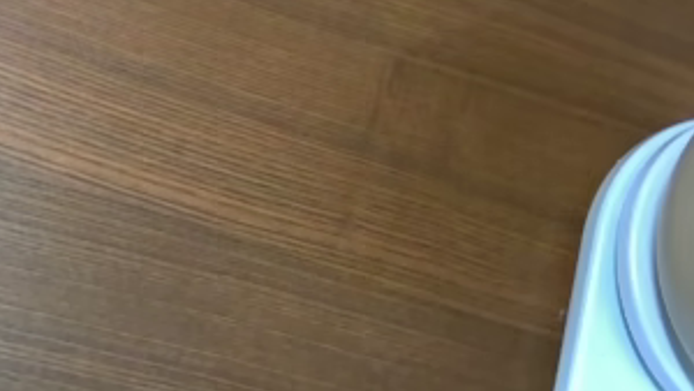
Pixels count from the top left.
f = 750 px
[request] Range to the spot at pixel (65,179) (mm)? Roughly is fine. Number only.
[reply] 289
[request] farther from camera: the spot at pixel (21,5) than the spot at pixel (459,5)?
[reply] Nope.
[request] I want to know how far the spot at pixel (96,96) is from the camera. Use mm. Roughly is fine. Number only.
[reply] 301
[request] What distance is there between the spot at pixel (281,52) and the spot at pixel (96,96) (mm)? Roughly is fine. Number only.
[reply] 81
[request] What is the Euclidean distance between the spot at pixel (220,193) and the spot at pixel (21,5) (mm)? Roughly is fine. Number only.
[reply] 112
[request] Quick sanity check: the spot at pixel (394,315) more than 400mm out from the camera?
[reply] Nope.
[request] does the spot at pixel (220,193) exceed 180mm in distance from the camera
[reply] Yep.
